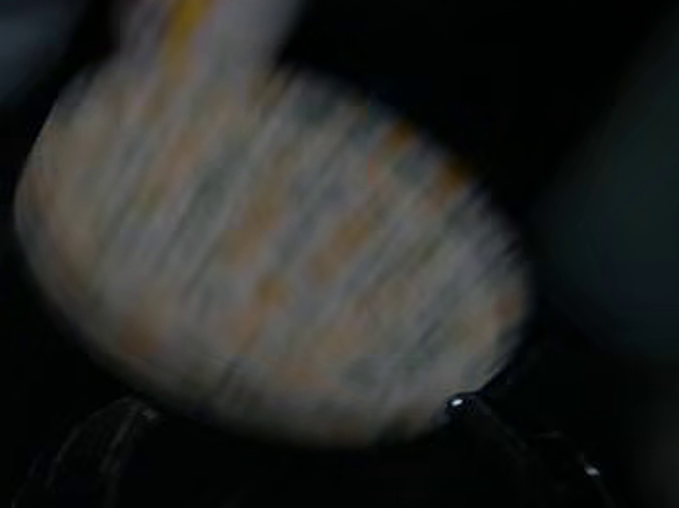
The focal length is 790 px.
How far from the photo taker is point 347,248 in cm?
27.9

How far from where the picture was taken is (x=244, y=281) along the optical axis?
256mm

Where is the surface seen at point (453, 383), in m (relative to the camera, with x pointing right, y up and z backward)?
(0.037, -0.042, -0.259)

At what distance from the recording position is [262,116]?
299mm

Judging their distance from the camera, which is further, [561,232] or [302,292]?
[561,232]

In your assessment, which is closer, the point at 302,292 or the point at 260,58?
the point at 302,292

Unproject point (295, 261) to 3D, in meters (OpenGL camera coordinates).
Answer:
(-0.015, -0.003, -0.268)

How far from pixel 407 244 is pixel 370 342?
0.05 meters

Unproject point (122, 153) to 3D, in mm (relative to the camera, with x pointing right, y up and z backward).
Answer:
(-74, 34, -266)

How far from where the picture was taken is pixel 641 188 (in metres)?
0.34

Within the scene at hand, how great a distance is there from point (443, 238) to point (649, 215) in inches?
4.09

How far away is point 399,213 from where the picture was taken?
0.29 meters

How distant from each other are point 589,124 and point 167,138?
182mm

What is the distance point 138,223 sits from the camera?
25.2 cm

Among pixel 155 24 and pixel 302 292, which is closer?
pixel 302 292

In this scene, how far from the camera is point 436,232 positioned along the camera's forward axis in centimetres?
29.5

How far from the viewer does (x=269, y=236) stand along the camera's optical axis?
10.66 inches

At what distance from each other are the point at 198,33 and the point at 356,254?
13.2cm

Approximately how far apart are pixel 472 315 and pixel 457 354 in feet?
0.06

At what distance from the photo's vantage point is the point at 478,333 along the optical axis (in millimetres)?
279

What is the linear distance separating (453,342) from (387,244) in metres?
0.04
